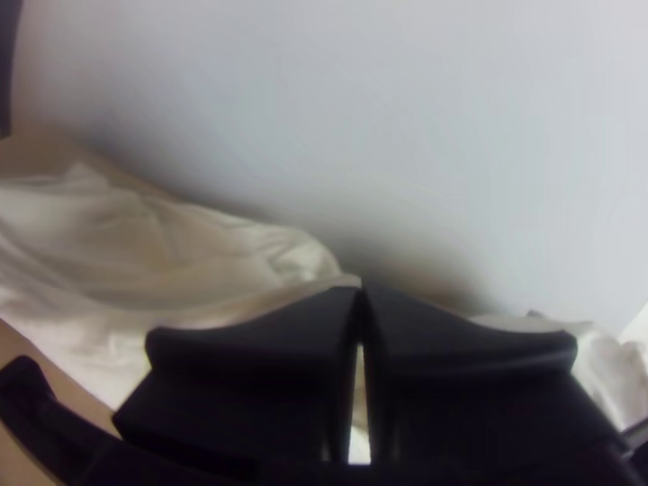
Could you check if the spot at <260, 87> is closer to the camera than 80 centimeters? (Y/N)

Y.

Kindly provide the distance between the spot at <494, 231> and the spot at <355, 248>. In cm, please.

24.5 centimeters.

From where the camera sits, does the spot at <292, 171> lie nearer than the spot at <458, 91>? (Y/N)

N.

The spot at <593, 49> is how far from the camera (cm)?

26.1 centimeters.

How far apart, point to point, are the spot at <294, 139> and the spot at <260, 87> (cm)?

10.3 centimeters.

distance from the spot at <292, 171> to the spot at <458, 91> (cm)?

29.3 centimeters.

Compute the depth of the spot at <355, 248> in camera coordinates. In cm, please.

54.5 centimeters.

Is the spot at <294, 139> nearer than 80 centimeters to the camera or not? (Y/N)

Y.

